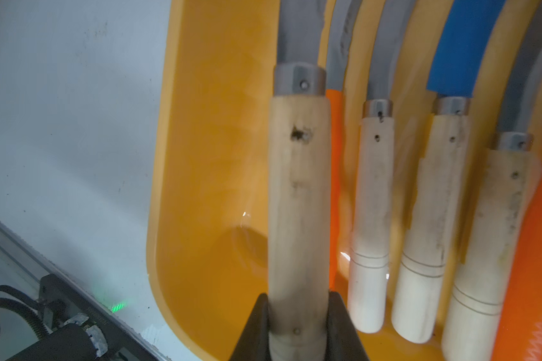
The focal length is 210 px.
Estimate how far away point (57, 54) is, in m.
0.217
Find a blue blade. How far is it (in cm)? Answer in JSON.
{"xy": [462, 31], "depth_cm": 11.0}
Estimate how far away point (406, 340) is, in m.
0.142
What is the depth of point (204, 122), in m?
0.128
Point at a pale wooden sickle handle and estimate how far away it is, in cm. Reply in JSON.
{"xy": [296, 197], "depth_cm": 7.0}
